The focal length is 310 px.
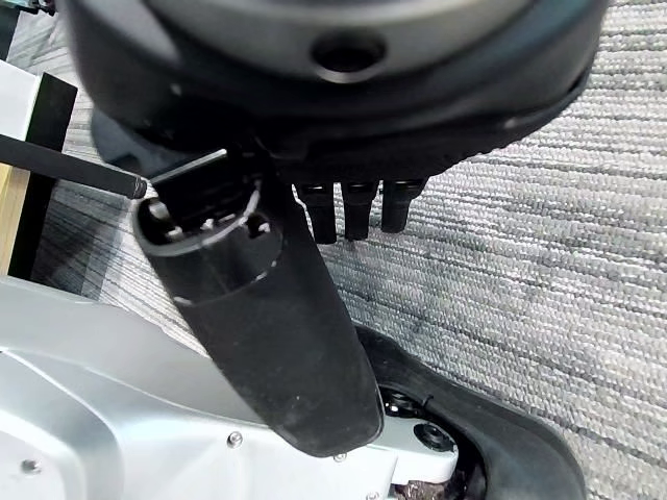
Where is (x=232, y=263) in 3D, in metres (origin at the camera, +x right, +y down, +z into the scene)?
(-0.020, 0.001, 0.064)

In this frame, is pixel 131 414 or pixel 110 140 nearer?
pixel 110 140

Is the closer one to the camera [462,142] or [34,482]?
[462,142]

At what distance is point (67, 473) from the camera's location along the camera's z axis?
0.082 m

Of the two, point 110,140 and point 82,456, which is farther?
point 82,456

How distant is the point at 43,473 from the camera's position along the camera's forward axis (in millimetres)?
80

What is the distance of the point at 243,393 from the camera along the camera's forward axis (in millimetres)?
81

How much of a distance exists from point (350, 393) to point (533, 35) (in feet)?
0.296

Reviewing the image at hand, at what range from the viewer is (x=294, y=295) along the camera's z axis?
2.94 inches

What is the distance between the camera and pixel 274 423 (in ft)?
0.288

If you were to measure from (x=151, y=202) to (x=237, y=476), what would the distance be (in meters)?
0.095

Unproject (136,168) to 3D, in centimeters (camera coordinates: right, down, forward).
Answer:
(-3.9, -1.8, 6.2)

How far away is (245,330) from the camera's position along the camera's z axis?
0.235 ft

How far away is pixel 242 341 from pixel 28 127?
28.53 inches

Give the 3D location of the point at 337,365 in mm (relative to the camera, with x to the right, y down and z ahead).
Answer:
(2, 30, 87)

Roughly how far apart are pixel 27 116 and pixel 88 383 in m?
0.690

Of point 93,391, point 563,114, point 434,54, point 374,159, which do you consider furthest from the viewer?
point 563,114

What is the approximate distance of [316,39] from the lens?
0.137 feet

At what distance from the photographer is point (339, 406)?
93 millimetres

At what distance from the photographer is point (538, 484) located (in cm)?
13.6

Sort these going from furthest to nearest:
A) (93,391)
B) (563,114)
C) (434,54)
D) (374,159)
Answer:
1. (563,114)
2. (93,391)
3. (374,159)
4. (434,54)

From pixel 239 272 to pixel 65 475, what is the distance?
0.254ft

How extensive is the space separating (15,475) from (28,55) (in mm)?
1156
